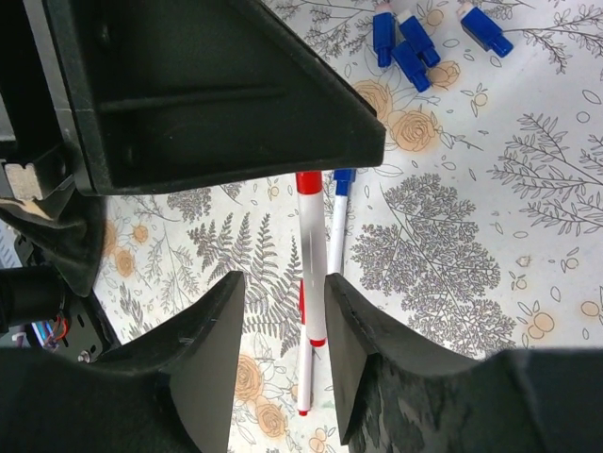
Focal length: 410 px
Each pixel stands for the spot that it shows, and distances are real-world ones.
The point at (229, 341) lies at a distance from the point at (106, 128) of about 0.063 m.
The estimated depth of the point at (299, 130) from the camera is 0.118 m.
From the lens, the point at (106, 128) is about 0.099 m away.
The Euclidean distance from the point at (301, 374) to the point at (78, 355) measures 0.279 m.
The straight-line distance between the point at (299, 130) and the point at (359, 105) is 0.019 m.
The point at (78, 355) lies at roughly 0.436 m from the camera.
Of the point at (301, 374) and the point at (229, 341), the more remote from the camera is the point at (301, 374).
